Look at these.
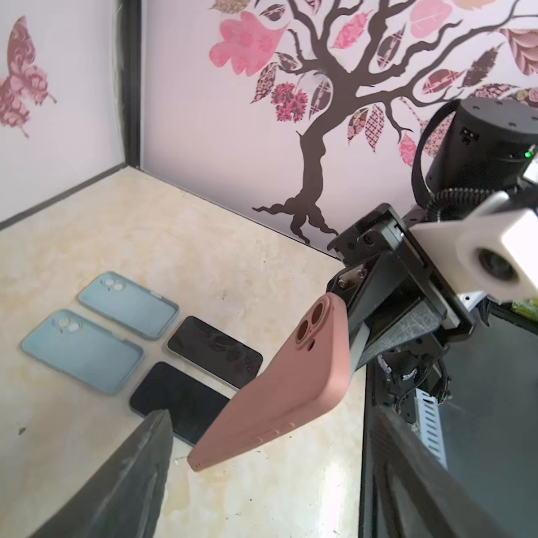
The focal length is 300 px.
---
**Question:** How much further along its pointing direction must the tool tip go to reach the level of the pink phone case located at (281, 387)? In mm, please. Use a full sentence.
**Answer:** Only counting the approach direction, the pink phone case located at (281, 387) is forward of the fingertip plane by 66 millimeters.

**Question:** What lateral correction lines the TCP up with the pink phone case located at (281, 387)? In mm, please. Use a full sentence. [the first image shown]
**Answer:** The off-center distance of the pink phone case located at (281, 387) from the gripper centerline is 8 millimeters right.

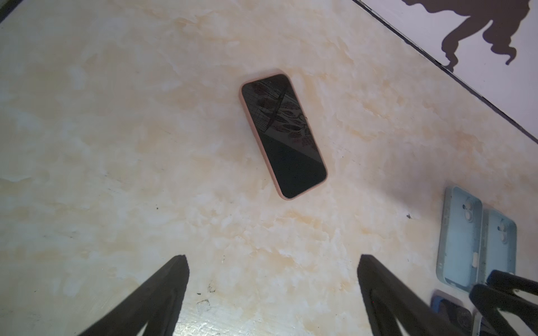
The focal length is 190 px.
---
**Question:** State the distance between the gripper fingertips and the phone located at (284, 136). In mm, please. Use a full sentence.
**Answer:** The gap between the jaw tips and the phone located at (284, 136) is about 169 millimeters.

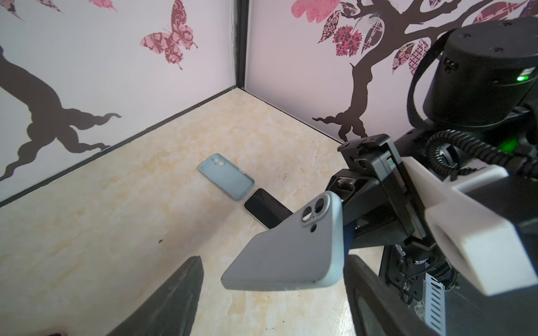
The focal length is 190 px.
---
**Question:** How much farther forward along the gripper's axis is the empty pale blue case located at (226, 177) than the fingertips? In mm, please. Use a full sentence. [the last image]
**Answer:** The forward distance from the fingertips along the approach axis to the empty pale blue case located at (226, 177) is 377 millimeters.

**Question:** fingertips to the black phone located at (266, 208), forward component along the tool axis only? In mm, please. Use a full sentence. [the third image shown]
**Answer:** Projected onto the approach axis, the distance from the fingertips to the black phone located at (266, 208) comes to 303 millimeters.

